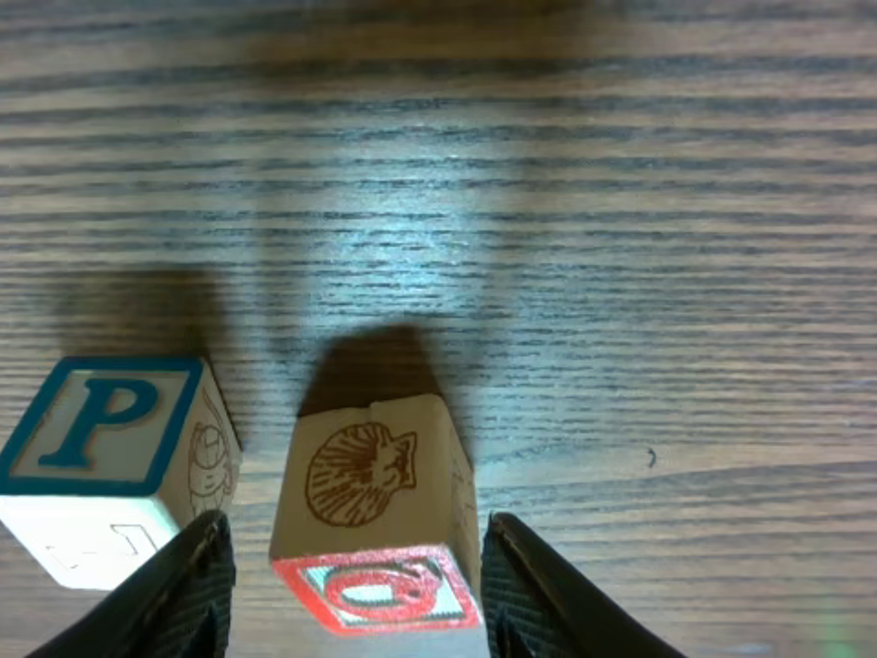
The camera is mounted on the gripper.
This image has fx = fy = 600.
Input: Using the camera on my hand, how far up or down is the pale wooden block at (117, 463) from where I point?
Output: Up: 13 mm
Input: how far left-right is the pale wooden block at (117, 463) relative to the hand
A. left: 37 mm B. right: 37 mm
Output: A
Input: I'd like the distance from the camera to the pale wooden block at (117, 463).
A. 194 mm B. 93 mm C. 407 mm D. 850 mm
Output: B
